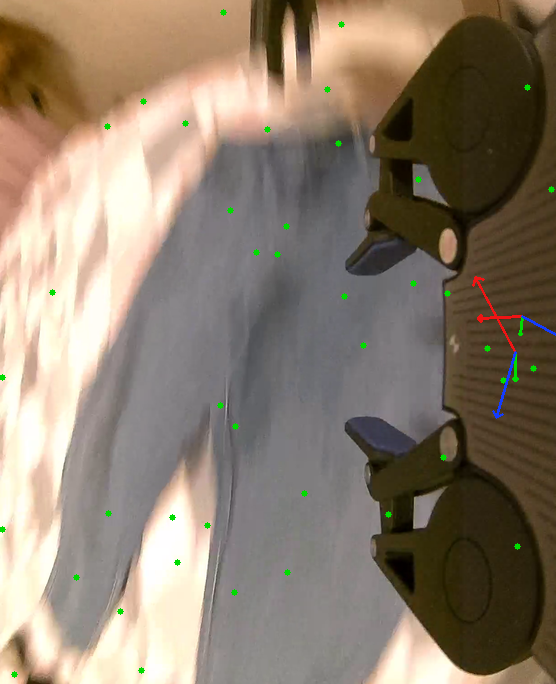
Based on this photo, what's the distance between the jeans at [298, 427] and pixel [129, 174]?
22.6 inches

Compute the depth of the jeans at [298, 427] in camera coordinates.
12.1 inches

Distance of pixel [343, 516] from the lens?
10.5 inches

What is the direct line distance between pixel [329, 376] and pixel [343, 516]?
5.1 inches

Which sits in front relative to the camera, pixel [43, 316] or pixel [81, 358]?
pixel [81, 358]

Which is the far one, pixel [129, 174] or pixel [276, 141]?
pixel [129, 174]

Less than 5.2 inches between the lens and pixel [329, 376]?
no

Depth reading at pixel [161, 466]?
15.3 inches

